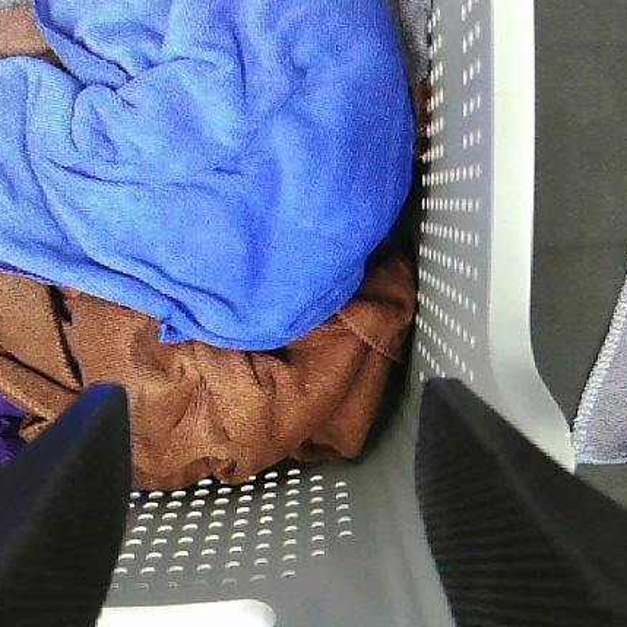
<question>Gripper-to-grey perforated basket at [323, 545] alignment offset, please. In cm, please. Tell me briefly.</question>
<answer>Slide 2.1 centimeters right and 12.0 centimeters down.</answer>
<question>What is the distance that the fingertips are from the bright blue cloth at [206, 174]? In cm, please. Tell me briefly.</question>
<answer>I'd put it at 18.3 centimeters.</answer>
<question>lateral offset of the brown cloth at [219, 414] from the gripper fingers? In cm, please. Tell me briefly.</question>
<answer>1.8 centimeters left, approximately.</answer>
<question>I want to know how far the brown cloth at [219, 414] is from the camera. In cm, please. Tell me briefly.</question>
<answer>29.1 centimeters from the camera.</answer>
<question>If the end effector travels 7 centimeters straight along where it's pointed, does it stop short of the grey perforated basket? Write 1 for yes and 0 for no.</question>
<answer>1</answer>
